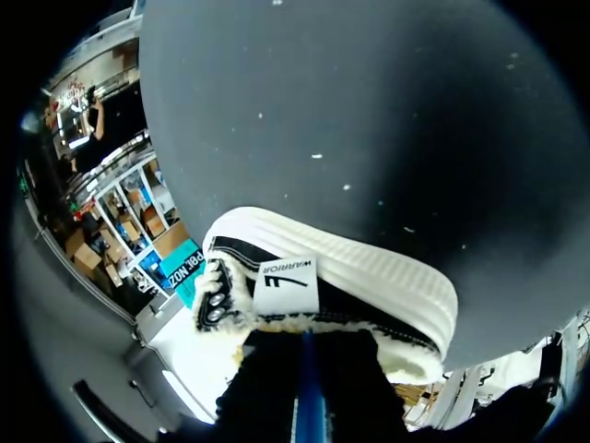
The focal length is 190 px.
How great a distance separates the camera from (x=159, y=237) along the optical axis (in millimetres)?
2107

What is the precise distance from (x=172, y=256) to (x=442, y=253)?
662mm

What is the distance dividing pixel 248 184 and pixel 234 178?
2.2 centimetres

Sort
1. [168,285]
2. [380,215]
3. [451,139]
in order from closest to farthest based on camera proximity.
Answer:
[451,139] < [380,215] < [168,285]

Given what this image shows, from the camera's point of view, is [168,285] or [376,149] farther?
[168,285]

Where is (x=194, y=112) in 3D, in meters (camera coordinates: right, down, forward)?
(-0.114, -0.124, 0.140)

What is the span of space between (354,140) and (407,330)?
0.318ft

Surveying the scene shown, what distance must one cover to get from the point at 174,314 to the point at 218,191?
15.246ft

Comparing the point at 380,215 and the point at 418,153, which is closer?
the point at 418,153

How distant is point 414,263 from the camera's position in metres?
0.094

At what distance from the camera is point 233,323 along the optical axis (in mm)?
109

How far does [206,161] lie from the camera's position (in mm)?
180

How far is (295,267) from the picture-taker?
120 millimetres

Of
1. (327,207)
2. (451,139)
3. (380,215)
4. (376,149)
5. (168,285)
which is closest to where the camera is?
(451,139)

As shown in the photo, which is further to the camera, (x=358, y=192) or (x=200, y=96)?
(x=200, y=96)

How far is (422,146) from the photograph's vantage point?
0.061 meters

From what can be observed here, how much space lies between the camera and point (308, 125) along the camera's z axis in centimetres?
8.8

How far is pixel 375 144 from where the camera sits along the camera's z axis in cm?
7.4

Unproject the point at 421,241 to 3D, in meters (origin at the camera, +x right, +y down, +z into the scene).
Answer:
(0.059, 0.003, 0.088)

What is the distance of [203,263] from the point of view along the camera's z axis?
0.498m

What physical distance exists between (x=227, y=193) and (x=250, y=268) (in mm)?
95

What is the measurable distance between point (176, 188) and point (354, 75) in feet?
1.404

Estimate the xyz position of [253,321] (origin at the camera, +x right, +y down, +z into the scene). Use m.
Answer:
(-0.033, 0.052, 0.108)
